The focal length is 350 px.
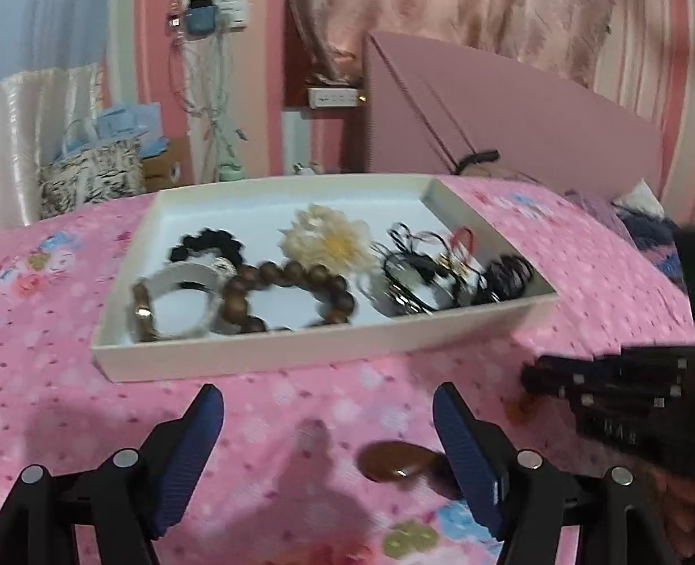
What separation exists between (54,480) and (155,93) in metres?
1.082

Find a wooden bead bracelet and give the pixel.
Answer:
[290, 293]

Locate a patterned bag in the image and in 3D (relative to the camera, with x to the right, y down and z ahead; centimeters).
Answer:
(91, 174), at (-49.1, -22.0, 52.7)

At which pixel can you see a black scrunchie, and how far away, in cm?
(207, 242), 28.4 cm

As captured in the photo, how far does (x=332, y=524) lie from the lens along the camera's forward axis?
0.131 m

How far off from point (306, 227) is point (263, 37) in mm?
852

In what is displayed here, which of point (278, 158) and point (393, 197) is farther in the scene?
point (278, 158)

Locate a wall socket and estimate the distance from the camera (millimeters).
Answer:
[235,14], 731 millimeters

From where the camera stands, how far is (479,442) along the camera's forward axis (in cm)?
8.0

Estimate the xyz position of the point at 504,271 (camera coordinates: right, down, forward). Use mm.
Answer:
(117, -10, 244)

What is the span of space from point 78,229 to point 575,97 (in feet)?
5.456

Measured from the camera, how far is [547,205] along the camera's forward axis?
0.479 m

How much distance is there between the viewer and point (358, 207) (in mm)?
392

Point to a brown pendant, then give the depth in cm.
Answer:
(398, 461), 15.5 cm

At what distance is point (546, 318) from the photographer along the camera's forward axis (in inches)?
10.32

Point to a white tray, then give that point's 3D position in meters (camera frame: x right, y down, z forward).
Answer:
(327, 350), at (-0.012, 0.040, 0.203)

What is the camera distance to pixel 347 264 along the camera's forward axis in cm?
28.3

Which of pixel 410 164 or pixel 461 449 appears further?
pixel 410 164

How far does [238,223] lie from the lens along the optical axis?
1.138ft

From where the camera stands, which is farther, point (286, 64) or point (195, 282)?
point (286, 64)

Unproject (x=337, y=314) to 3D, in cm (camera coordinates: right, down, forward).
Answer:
(-0.6, 2.1, 23.1)

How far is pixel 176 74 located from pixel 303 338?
99.5cm

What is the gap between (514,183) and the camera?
553 millimetres
